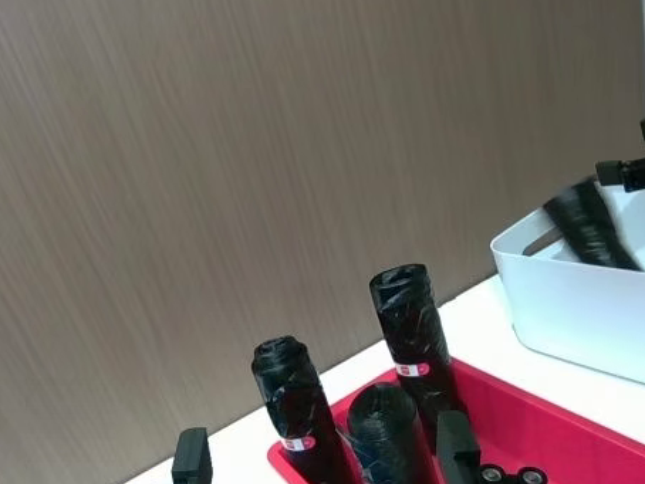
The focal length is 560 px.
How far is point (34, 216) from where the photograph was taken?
0.48 meters

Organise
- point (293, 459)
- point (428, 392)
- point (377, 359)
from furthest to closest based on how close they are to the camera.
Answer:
point (377, 359) > point (428, 392) > point (293, 459)

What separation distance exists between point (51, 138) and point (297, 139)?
0.23 metres

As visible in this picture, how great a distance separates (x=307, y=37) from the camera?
1.869 ft

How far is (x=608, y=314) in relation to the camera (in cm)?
47.1

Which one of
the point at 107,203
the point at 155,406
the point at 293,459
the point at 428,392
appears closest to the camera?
the point at 293,459

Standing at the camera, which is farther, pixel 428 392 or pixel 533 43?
pixel 533 43

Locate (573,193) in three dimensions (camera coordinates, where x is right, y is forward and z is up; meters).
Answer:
(0.238, 0.540, 0.046)

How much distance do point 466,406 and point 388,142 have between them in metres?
0.30

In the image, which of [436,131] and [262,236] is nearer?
[262,236]

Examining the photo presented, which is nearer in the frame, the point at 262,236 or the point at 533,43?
the point at 262,236

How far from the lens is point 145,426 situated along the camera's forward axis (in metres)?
0.56

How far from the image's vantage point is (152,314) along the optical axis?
21.30 inches

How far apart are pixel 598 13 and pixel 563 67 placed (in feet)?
0.30

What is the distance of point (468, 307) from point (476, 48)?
0.31 meters

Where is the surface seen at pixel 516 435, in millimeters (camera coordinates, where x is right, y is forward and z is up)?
(149, 432, -149)

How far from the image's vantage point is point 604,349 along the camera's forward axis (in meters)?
0.49

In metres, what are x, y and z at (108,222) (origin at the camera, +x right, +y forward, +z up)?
(-0.197, 0.508, 0.018)

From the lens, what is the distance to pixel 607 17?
0.77m

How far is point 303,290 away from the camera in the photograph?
2.026 ft

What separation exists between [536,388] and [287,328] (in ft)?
0.85

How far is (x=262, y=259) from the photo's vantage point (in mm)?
587

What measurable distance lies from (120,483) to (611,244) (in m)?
0.53
